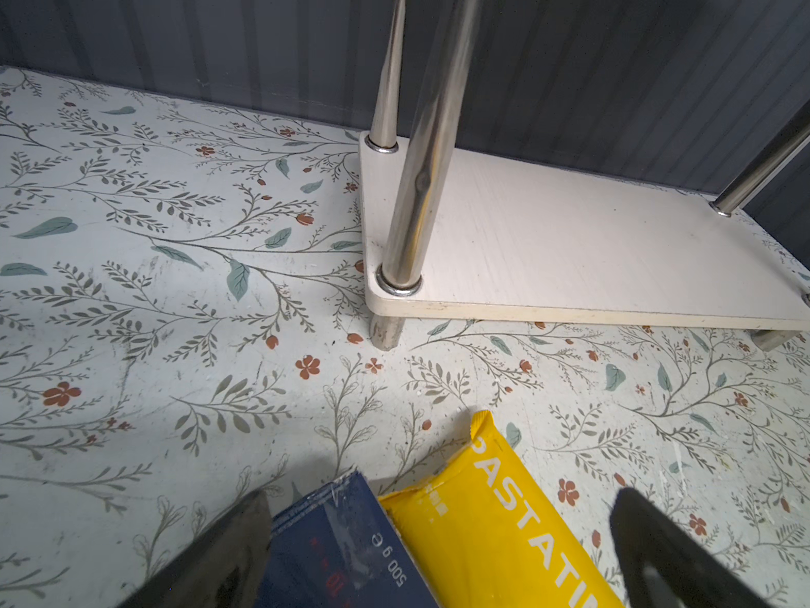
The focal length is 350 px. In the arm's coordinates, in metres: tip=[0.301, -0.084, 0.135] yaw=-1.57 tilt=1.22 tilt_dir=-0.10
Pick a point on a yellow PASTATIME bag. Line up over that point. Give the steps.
Yellow PASTATIME bag: pixel (503, 562)
Where the gripper would land: (389, 568)
Error right in the image ≈ 0.061 m
Error up in the image ≈ 0.005 m
Image right, in the arm's axes = (cos(yaw), sin(yaw)) = (cos(-1.57), sin(-1.57)) = (0.001, -1.000)
Image up, in the arm's axes = (-sin(yaw), cos(yaw)) = (1.000, 0.001)
Move = error right · image right + error up · image up = 0.061 · (0.001, -1.000) + 0.005 · (1.000, 0.001) = (0.005, -0.061) m
Goal = tip + move = (0.301, -0.084) + (0.005, -0.061) = (0.306, -0.145) m
Distance to move = √(0.005² + (-0.061)²) = 0.061 m
Lined up before the move (within 0.02 m)? 0.061 ≥ 0.02, so no
